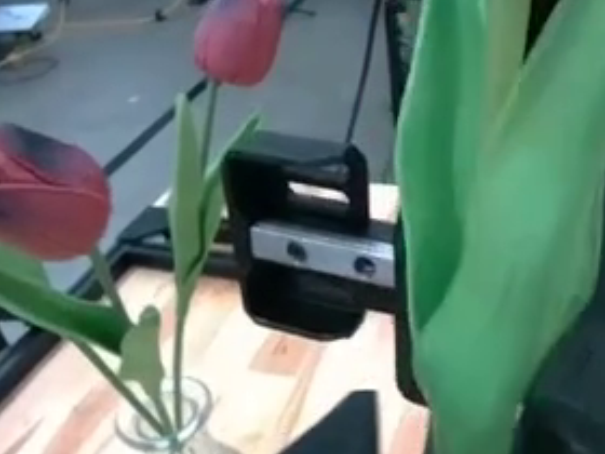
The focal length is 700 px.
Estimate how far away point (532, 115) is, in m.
0.083
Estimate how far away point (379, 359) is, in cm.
57.2
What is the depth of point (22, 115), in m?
2.988
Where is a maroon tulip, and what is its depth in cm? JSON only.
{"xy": [31, 187], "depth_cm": 19.6}
